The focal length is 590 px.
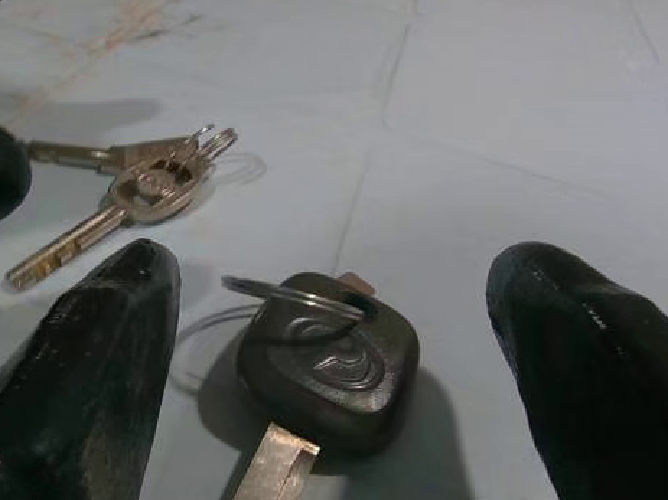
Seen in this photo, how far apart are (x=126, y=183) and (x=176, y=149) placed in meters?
0.02

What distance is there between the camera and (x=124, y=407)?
7.1 cm

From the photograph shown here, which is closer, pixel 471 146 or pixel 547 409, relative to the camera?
pixel 547 409

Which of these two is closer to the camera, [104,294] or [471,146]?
[104,294]

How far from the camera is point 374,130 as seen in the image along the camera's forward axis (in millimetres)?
198

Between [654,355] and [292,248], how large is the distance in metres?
0.10

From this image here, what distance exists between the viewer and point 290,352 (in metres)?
0.11

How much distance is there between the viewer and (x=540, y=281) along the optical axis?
88mm

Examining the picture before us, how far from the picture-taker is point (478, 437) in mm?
115

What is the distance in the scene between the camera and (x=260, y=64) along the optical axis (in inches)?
8.98

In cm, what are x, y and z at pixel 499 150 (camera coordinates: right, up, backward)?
(5.5, 3.3, -19.6)

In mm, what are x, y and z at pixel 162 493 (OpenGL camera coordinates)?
(-30, -43, -101)

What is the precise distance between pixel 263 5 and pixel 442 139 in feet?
0.42

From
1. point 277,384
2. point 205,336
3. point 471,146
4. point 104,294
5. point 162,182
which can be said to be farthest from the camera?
point 471,146

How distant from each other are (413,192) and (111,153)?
91 millimetres

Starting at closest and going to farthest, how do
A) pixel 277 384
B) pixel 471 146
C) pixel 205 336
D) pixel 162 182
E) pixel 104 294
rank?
1. pixel 104 294
2. pixel 277 384
3. pixel 205 336
4. pixel 162 182
5. pixel 471 146

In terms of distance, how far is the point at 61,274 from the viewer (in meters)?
0.14

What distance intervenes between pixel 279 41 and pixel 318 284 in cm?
16.0

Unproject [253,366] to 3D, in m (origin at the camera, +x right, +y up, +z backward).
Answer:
(-0.015, -0.021, -0.105)

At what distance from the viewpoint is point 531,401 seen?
0.09 meters

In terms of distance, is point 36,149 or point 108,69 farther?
point 108,69

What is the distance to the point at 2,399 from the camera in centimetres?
5.8

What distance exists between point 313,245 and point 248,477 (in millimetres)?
68
